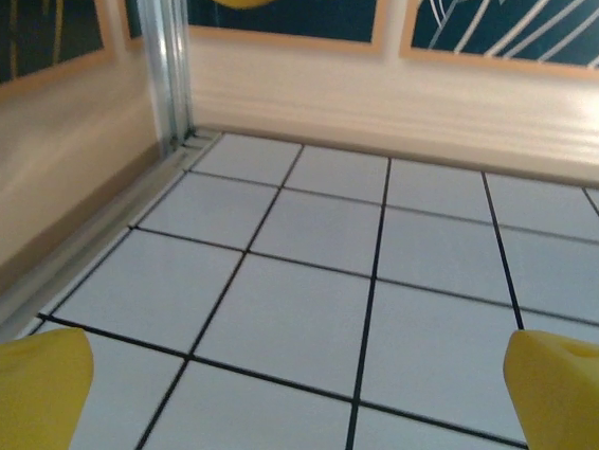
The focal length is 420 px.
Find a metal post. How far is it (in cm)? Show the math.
Location: (161, 37)
Edge pixels: (144, 48), (186, 42)
Size in pixels = √((186 - 144)² + (48 - 42)²) = 42 px
Physical size ≈ 4.9 cm
Distance from the camera = focal length × physical size / size in pixels = 420 × 4.9 / 42 = 49.0 cm
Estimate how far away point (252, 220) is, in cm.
36.3
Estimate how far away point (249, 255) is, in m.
0.325
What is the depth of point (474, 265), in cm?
32.6
